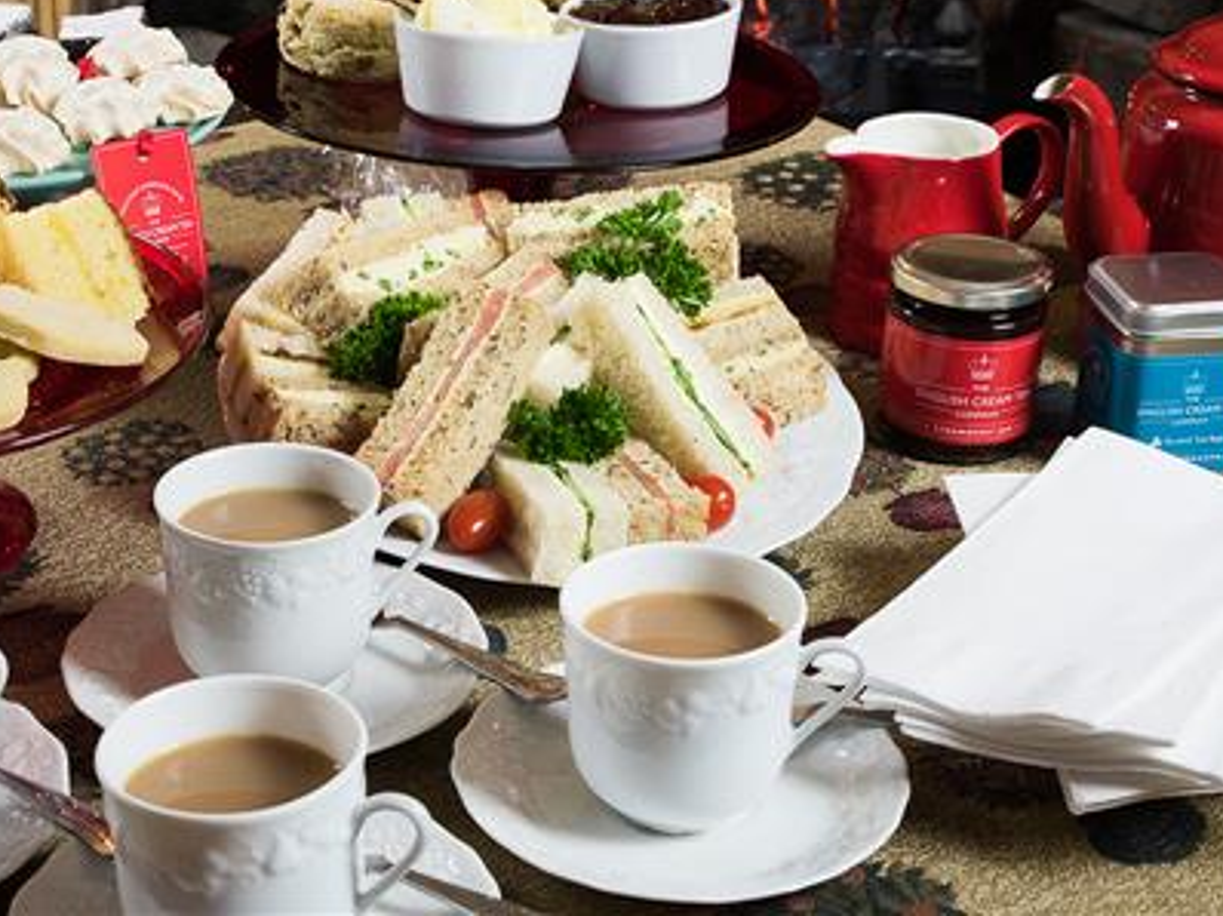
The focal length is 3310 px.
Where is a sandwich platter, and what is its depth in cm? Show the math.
Pixel: (545, 355)
Edge pixels: (232, 318), (858, 434)
Size in the image = √((858 - 232)² + (434 - 318)²) = 637 px
Real size ≈ 28.3 cm
Distance from the camera = focal length × real size / size in the image = 3310 × 28.3 / 637 = 147.1 cm
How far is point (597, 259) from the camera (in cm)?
152.4
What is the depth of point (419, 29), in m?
1.632
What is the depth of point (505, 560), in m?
1.403
